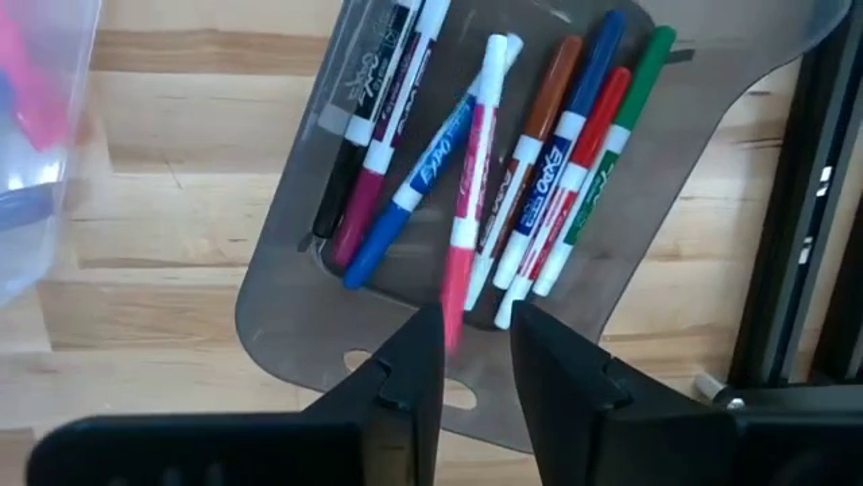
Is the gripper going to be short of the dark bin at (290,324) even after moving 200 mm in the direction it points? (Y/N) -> N.
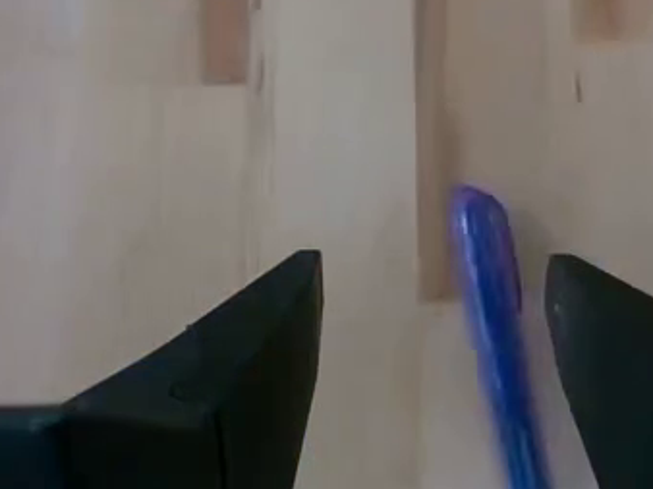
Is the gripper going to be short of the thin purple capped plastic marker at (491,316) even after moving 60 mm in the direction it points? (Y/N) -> N.
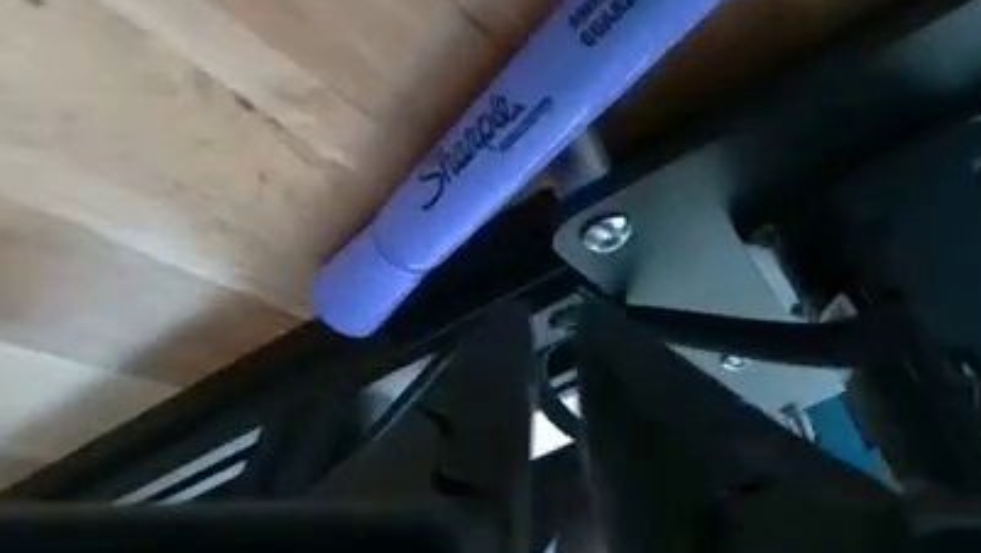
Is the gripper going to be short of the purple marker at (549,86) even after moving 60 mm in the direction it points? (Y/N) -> N.
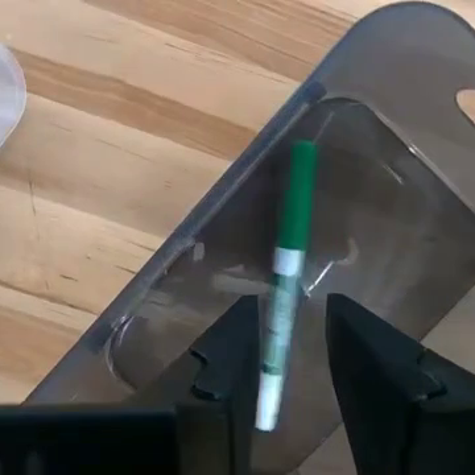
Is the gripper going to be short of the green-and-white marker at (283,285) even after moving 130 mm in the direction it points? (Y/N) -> N.
